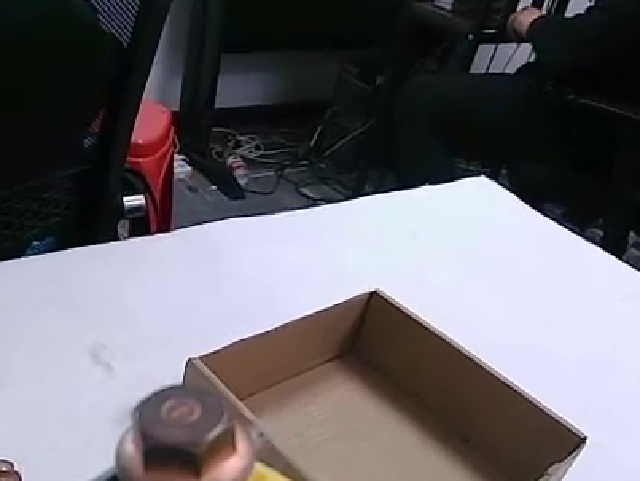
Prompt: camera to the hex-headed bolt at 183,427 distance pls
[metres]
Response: It's 0.11 metres away.

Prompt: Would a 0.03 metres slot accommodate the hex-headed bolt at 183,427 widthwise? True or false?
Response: True.

